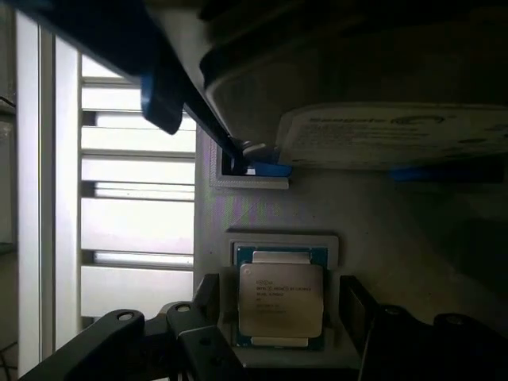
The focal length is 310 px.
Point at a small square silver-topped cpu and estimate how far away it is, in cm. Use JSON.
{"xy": [279, 294], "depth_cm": 15.5}
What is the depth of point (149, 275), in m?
0.179
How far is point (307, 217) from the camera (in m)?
0.166
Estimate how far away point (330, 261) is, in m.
0.157
